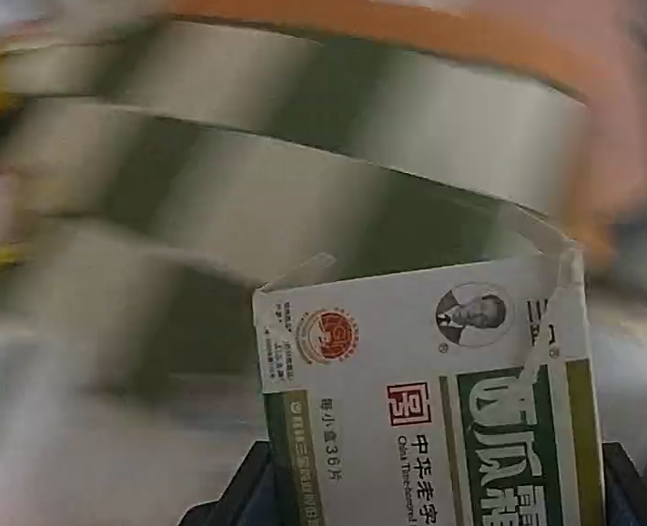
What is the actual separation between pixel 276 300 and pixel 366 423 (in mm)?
30

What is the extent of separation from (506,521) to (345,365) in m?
0.041

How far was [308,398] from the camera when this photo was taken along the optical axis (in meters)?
0.104

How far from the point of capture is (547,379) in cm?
8.9

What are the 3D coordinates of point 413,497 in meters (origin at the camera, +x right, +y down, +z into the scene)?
(0.015, 0.042, 0.093)

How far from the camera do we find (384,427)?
3.86 inches

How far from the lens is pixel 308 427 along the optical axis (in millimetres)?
103

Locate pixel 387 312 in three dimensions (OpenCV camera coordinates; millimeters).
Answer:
(12, 9, 102)

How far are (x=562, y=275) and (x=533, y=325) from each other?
0.41 inches

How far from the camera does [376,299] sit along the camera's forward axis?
103 mm

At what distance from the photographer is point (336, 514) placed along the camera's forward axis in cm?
9.7

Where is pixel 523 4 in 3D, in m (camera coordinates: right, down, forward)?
(0.113, -0.158, 0.293)

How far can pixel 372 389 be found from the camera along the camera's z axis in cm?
10.0

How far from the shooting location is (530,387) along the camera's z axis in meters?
0.090

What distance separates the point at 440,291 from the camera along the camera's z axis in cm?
9.9

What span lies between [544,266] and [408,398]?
34 mm

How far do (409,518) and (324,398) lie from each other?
0.090 feet
